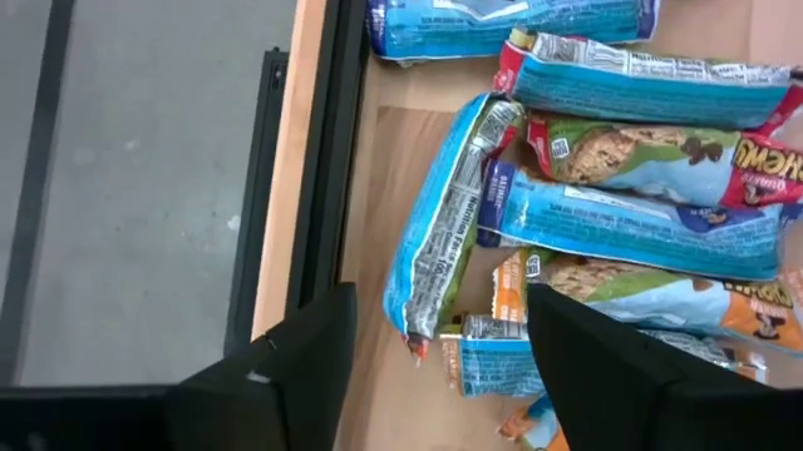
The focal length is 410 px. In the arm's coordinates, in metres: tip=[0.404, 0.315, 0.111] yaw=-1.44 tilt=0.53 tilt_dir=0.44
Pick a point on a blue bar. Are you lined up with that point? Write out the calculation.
Blue bar: pixel (443, 238)
Spot straight below the gripper: (457, 296)
Error right in the picture ≈ -0.005 m
Error up in the picture ≈ 0.024 m
Picture right, in the arm's axes = (cos(yaw), sin(yaw)) = (cos(-1.44), sin(-1.44)) = (0.130, -0.991)
Picture up, in the arm's axes = (-sin(yaw), cos(yaw)) = (0.991, 0.130)
Move = error right × picture right + error up × picture up = -0.005 × (0.130, -0.991) + 0.024 × (0.991, 0.130) = (0.023, 0.008) m
Target = tip + move = (0.404, 0.315) + (0.023, 0.008) = (0.427, 0.323) m
Distance to move = √(0.023² + 0.008²) = 0.024 m
Lined up (within 0.02 m)? 0.024 ≥ 0.02, so no
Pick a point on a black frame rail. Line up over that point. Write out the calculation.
Black frame rail: pixel (320, 162)
Spot straight below the gripper: (457, 296)
Error right in the picture ≈ -0.063 m
Error up in the picture ≈ 0.063 m
Picture right, in the arm's axes = (cos(yaw), sin(yaw)) = (cos(-1.44), sin(-1.44)) = (0.130, -0.991)
Picture up, in the arm's axes = (-sin(yaw), cos(yaw)) = (0.991, 0.130)
Move = error right × picture right + error up × picture up = -0.063 × (0.130, -0.991) + 0.063 × (0.991, 0.130) = (0.054, 0.071) m
Target = tip + move = (0.404, 0.315) + (0.054, 0.071) = (0.458, 0.386) m
Distance to move = √(0.054² + 0.071²) = 0.089 m
Lined up before the move (within 0.02 m)? 0.089 ≥ 0.02, so no
